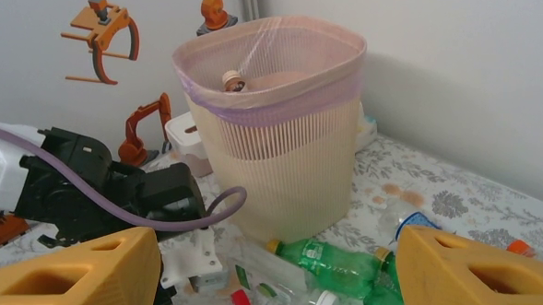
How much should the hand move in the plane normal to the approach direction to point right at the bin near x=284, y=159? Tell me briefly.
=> Move 0.4 inches right and 7.6 inches down.
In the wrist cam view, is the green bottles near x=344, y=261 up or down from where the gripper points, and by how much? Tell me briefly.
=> 12.8 inches down in the tool frame.
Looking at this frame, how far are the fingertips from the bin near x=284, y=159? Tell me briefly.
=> About 15.0 inches straight-line.
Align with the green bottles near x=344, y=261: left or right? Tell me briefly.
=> I'd say right.
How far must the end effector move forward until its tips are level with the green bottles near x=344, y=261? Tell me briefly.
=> 11.1 inches in the pointing direction.
